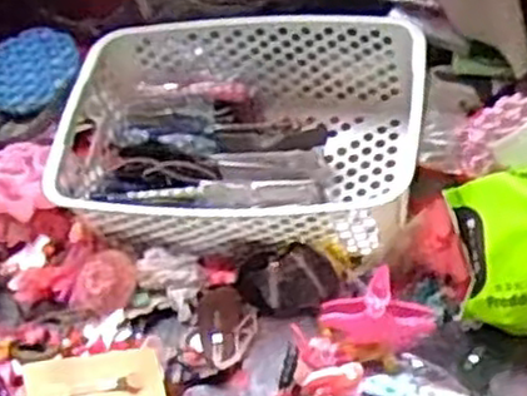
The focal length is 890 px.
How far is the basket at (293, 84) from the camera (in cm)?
75.5
